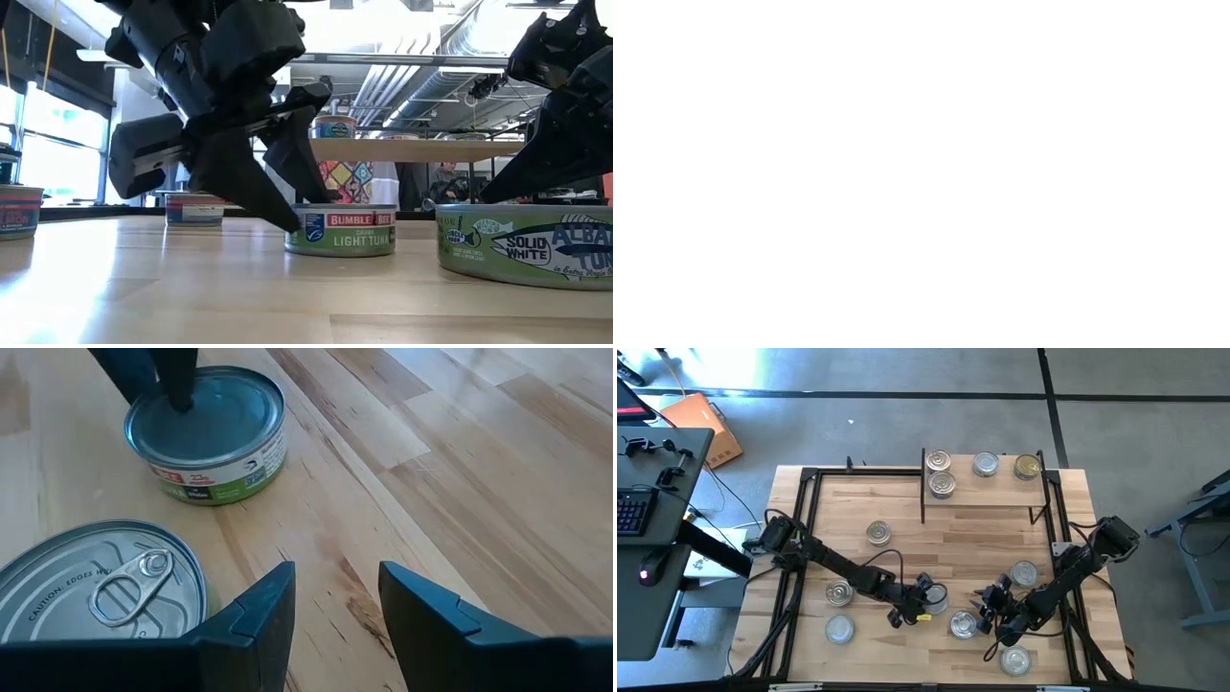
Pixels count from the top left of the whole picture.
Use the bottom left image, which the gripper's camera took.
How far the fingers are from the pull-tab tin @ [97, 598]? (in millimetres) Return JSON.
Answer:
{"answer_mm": 92}
